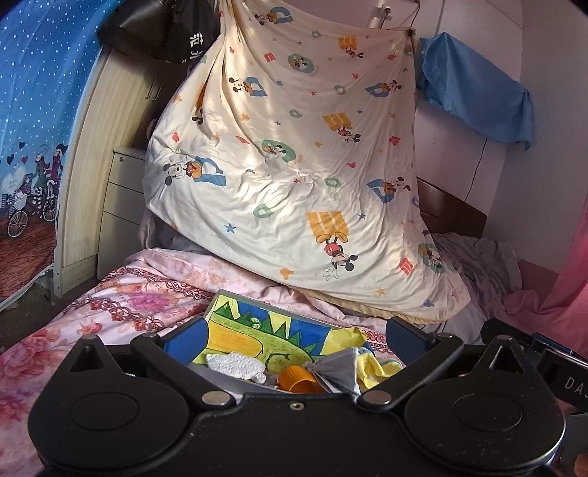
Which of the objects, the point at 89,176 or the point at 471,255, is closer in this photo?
the point at 89,176

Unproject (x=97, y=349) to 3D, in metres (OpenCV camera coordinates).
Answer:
(-0.068, 0.033, 0.071)

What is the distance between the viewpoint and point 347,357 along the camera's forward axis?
404 mm

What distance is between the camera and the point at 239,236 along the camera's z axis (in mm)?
667

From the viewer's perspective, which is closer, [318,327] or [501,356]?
[501,356]

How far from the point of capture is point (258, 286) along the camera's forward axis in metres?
0.703

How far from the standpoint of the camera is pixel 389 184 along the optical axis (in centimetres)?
91.0

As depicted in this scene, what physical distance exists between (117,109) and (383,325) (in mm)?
1255

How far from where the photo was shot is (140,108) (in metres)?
0.966

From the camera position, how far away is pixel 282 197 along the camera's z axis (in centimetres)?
75.1

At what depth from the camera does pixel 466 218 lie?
141.6cm

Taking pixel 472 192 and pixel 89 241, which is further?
pixel 472 192

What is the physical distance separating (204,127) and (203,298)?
1.791 feet

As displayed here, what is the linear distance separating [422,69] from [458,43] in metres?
0.375

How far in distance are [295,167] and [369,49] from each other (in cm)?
85.8

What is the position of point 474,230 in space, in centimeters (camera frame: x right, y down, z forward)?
(109.2, -13.8, 143.1)

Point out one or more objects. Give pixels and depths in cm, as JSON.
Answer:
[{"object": "crumpled wad", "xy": [235, 365], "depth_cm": 42.3}, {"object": "hanging sheet", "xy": [294, 165], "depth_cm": 88.5}, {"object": "cup", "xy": [296, 380], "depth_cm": 39.1}, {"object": "sock", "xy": [371, 361], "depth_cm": 41.3}, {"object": "bed", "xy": [121, 312], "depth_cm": 42.9}, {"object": "box", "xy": [257, 330], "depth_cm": 57.1}]

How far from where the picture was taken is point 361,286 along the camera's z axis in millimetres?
708
